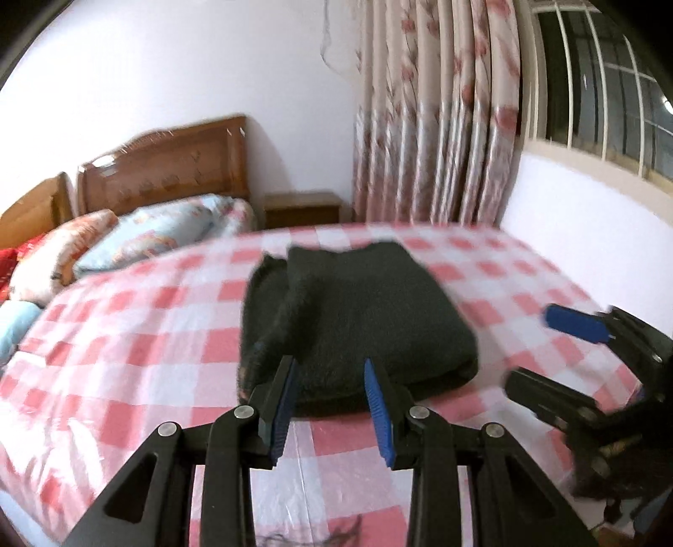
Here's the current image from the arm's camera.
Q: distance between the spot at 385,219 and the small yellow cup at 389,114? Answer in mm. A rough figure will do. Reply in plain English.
I can't tell, because I don't see any small yellow cup.
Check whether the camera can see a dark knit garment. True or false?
True.
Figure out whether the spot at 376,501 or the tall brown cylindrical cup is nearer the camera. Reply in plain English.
I don't see a tall brown cylindrical cup.
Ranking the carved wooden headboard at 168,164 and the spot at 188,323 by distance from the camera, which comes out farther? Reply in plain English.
My answer is the carved wooden headboard at 168,164.
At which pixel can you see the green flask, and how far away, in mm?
I don't see the green flask anywhere in the frame.
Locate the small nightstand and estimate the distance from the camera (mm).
301,208, 1471 mm
